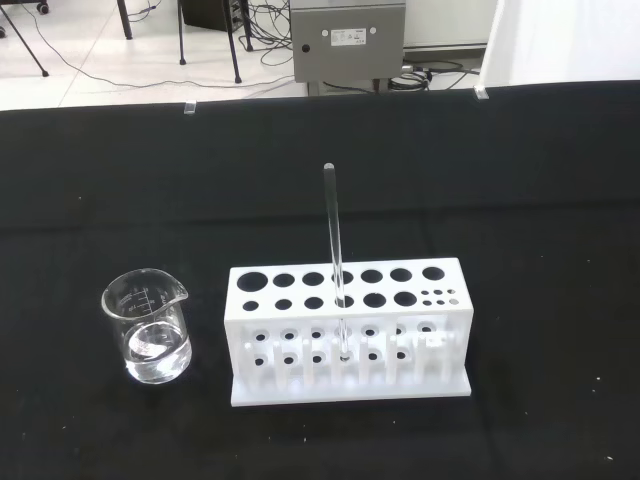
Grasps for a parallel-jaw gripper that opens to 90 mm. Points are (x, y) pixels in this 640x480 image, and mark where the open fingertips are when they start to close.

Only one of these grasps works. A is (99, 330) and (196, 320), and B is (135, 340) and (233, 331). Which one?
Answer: A

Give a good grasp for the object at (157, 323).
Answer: [[101, 329], [195, 298]]

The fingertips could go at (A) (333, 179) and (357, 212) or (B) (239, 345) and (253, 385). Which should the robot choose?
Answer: A

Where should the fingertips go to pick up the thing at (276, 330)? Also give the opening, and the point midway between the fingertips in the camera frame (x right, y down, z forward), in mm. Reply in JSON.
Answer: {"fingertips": [[336, 185], [343, 206]], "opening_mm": 28, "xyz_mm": [13, -35, 474]}

